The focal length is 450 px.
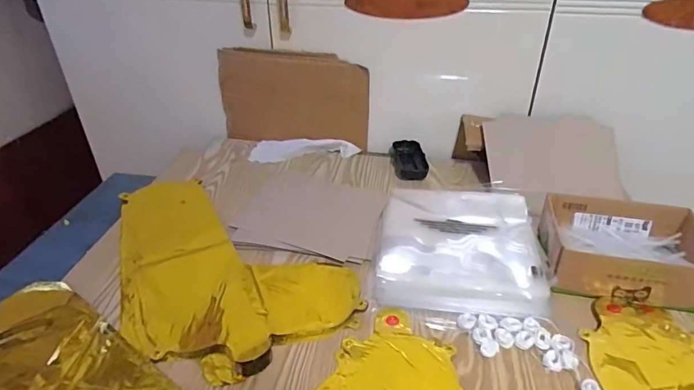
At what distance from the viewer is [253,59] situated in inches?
32.55

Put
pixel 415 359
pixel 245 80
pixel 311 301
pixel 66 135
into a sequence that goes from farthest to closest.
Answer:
pixel 66 135
pixel 245 80
pixel 311 301
pixel 415 359

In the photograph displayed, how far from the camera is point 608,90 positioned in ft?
2.551

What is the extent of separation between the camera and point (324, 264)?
1.981 ft

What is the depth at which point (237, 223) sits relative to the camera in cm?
66.9

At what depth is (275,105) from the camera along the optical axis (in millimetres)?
875

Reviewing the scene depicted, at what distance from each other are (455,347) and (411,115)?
1.526 ft

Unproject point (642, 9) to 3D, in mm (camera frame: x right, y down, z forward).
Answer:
(467, -294, 691)

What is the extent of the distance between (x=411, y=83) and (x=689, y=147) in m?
0.518

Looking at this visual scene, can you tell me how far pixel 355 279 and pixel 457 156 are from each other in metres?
0.393

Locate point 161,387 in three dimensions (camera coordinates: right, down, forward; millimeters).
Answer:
(-187, 194, 460)

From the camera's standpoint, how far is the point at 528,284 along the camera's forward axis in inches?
21.50

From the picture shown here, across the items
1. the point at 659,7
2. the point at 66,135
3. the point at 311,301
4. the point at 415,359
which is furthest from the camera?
the point at 66,135

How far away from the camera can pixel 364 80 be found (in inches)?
31.39

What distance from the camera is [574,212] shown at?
62.2 centimetres

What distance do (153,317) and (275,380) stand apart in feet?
0.576

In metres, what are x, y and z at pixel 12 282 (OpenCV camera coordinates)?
(-0.452, 0.117, 0.616)

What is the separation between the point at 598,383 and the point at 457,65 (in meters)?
0.536

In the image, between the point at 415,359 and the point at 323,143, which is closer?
the point at 415,359

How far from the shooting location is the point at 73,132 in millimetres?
1046

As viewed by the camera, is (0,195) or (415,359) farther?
(0,195)

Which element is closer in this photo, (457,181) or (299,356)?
(299,356)

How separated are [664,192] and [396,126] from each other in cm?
52.9
